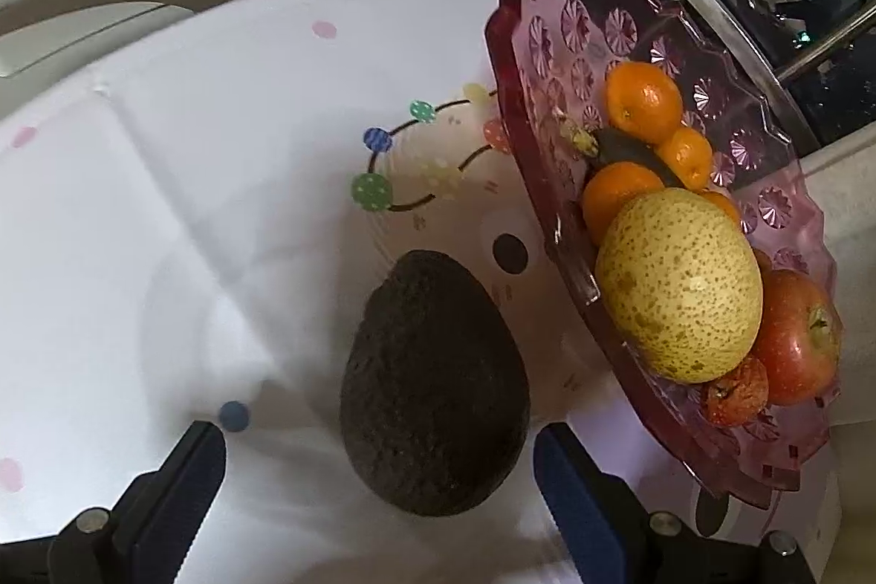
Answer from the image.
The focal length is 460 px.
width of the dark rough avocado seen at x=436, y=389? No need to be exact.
About 2 inches.
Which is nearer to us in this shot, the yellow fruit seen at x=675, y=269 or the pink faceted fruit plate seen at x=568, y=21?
The yellow fruit.
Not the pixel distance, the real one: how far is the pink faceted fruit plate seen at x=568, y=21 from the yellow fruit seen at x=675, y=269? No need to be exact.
About 6 inches.
